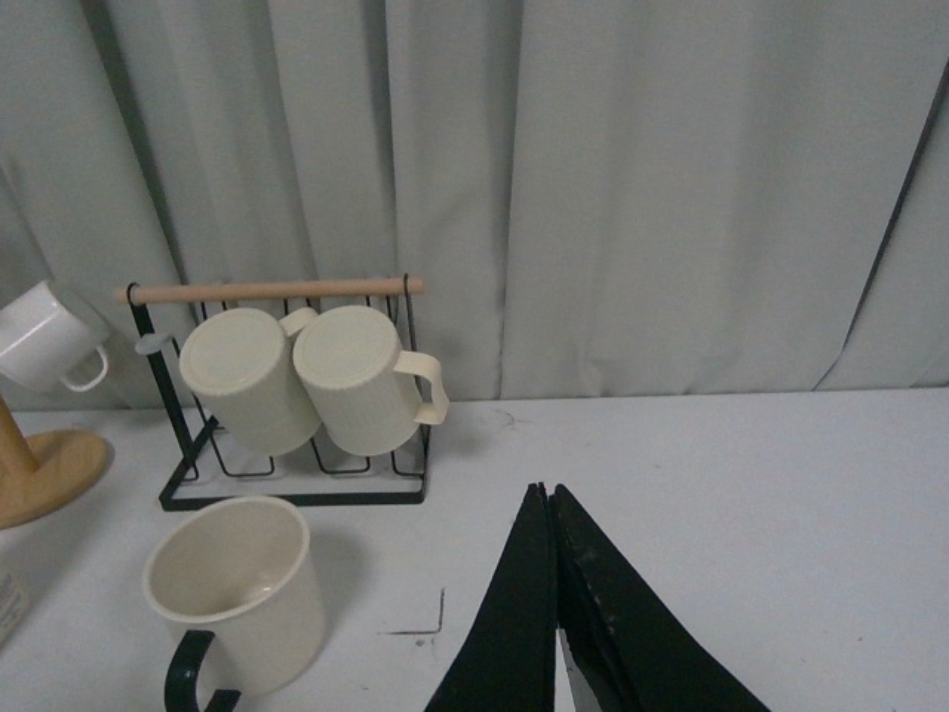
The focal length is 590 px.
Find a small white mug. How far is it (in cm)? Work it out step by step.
Pixel: (51, 330)
Edge pixels: (54, 284), (54, 384)
Size in pixels = 384 − 284 = 100 px
Real size ≈ 8.4 cm
Distance = focal length × real size ÷ size in pixels = 590 × 8.4 ÷ 100 = 49.6 cm
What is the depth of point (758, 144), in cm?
45.5
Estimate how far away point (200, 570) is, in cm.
37.4
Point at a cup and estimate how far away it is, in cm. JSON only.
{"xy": [353, 367], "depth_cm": 40.1}
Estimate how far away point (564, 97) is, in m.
0.431
